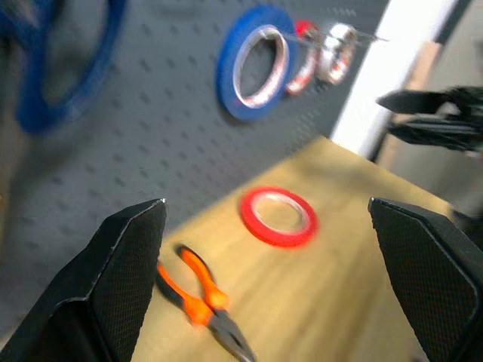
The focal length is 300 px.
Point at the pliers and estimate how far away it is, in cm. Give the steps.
Position in the image: (201, 303)
Opposite edges: (194, 324), (224, 294)
Size in pixels = sqrt((224 - 194)^2 + (324 - 294)^2) = 42 px
Physical size ≈ 4.0 cm
Distance = focal length * physical size / size in pixels = 300 * 4.0 / 42 = 28.6 cm
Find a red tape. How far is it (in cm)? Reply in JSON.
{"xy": [277, 216], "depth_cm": 42.5}
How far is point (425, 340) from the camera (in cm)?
7.2
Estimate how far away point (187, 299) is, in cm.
28.8
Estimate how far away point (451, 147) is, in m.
0.306
